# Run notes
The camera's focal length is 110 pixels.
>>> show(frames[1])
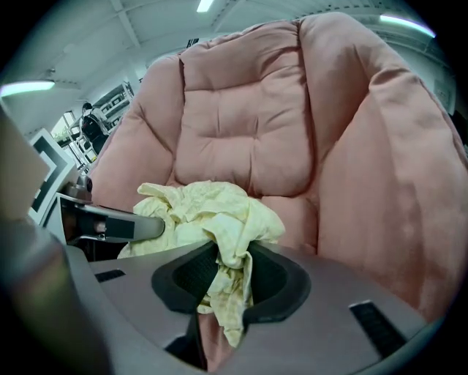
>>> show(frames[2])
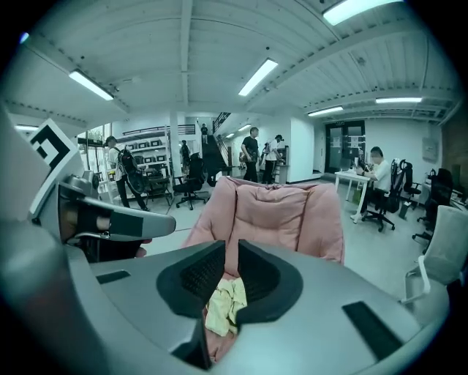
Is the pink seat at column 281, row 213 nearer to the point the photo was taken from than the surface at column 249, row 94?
yes

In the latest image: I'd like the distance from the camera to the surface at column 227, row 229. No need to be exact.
about 56 centimeters

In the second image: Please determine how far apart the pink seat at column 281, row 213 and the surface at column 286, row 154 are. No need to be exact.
about 356 centimeters

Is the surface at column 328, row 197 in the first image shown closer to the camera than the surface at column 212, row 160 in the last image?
yes

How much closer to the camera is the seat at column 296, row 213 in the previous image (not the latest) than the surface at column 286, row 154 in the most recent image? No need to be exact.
329 centimeters

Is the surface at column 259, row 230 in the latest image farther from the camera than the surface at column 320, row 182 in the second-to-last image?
yes

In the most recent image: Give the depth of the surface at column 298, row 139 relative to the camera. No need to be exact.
about 336 centimeters

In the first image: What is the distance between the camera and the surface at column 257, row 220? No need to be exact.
about 10 centimeters

